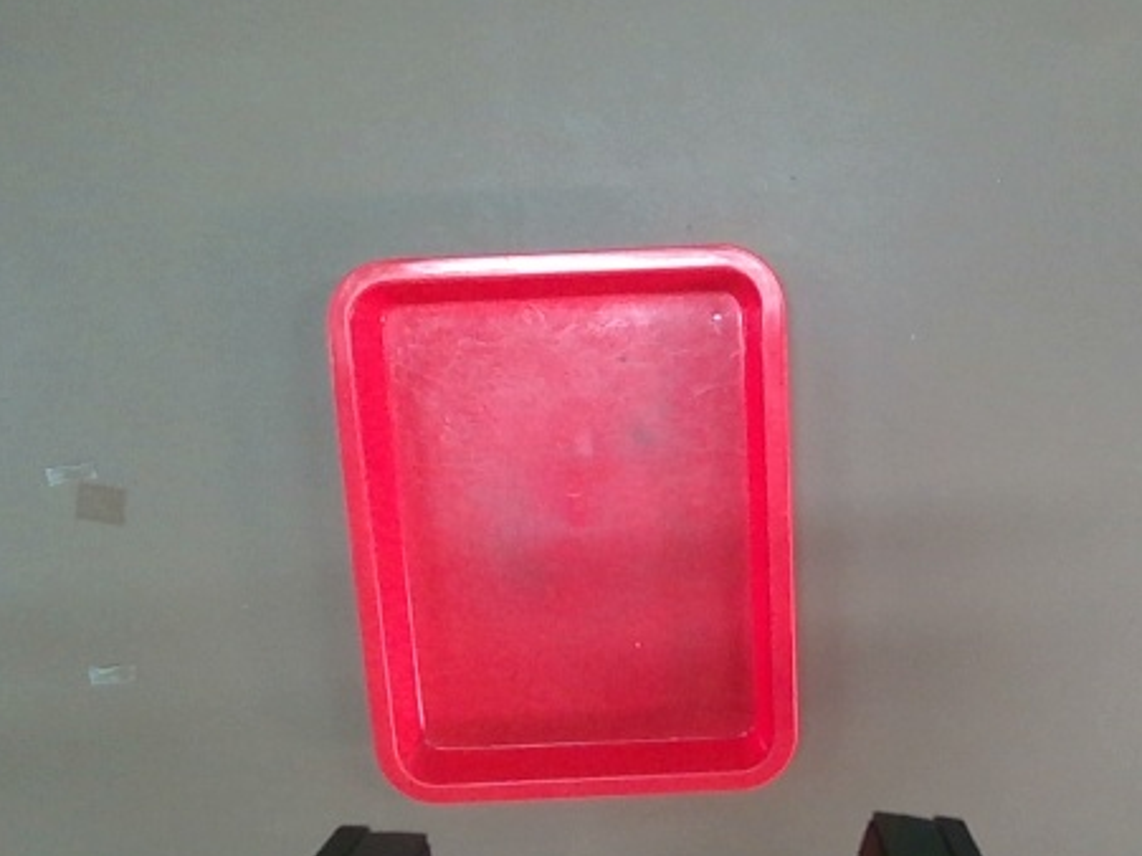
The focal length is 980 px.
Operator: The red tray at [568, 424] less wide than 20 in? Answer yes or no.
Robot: yes
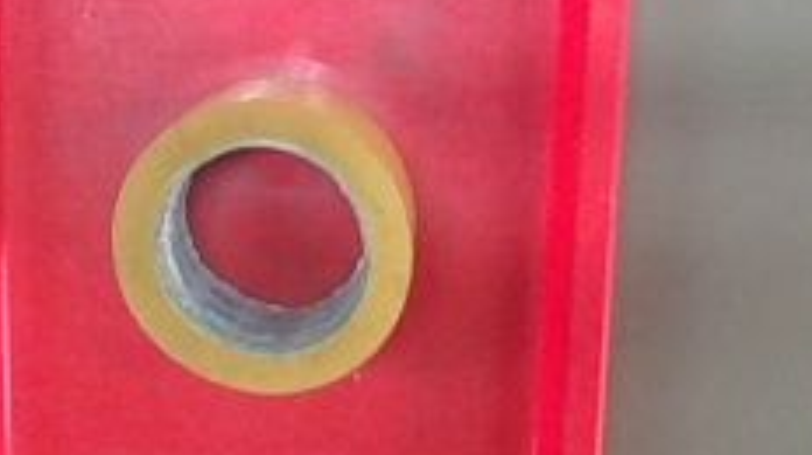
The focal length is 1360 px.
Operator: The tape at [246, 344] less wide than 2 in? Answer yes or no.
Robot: no
